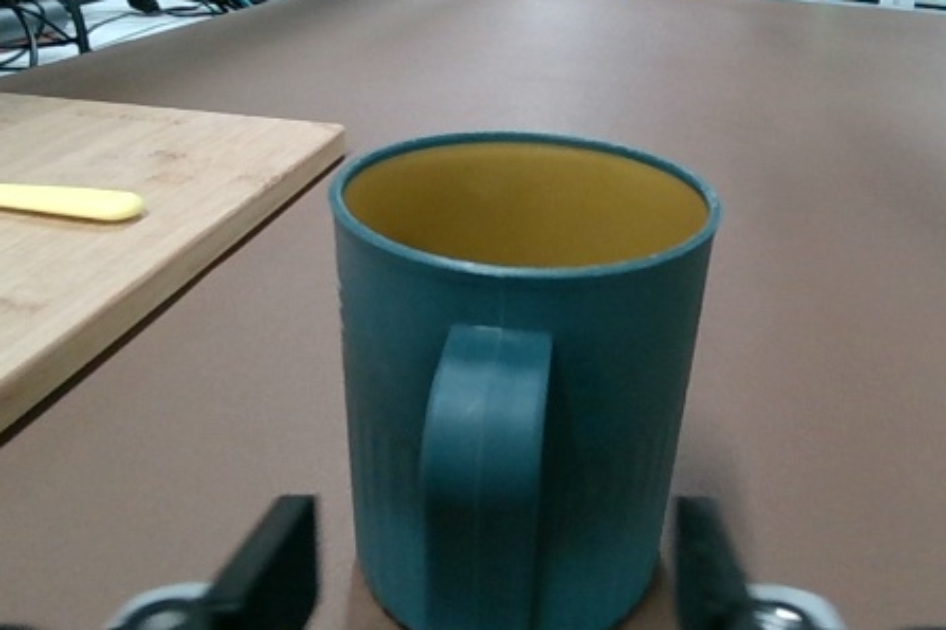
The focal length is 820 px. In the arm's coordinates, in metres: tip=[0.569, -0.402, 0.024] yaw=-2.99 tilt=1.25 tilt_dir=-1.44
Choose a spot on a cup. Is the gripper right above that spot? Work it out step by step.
Cup: at (525, 337)
Where the gripper would land: (497, 527)
Gap right in the image ≈ 0.004 m
Gap up in the image ≈ -0.009 m (measured parallel to the ground, though from here the point appears above the landing spot)
Image right, in the arm's axes = (cos(yaw), sin(yaw)) = (cos(-2.99), sin(-2.99)) = (-0.989, -0.151)
Image up, in the arm's axes = (-sin(yaw), cos(yaw)) = (0.151, -0.989)
Move = gap right · image right + gap up · image up = 0.004 · (-0.989, -0.151) + (-0.009) · (0.151, -0.989) = (-0.005, 0.008) m
New position = tip + move = (0.569, -0.402) + (-0.005, 0.008) = (0.564, -0.394) m
Length of the move = √((-0.005)² + 0.008²) = 0.009 m
Lined up (within 0.02 m)? 0.009 < 0.02, so yes
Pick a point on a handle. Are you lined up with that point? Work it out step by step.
Handle: at (485, 506)
Where the gripper would land: (497, 527)
Gap right in the image ≈ -0.001 m
Gap up in the image ≈ -0.031 m (measured parallel to the ground, though from here the point appears above the landing spot)
Image right, in the arm's axes = (cos(yaw), sin(yaw)) = (cos(-2.99), sin(-2.99)) = (-0.989, -0.151)
Image up, in the arm's axes = (-sin(yaw), cos(yaw)) = (0.151, -0.989)
Move = gap right · image right + gap up · image up = -0.001 · (-0.989, -0.151) + (-0.031) · (0.151, -0.989) = (-0.004, 0.031) m
New position = tip + move = (0.569, -0.402) + (-0.004, 0.031) = (0.565, -0.371) m
Length of the move = √((-0.004)² + 0.031²) = 0.031 m
Lined up (within 0.02 m)? 0.031 ≥ 0.02, so no
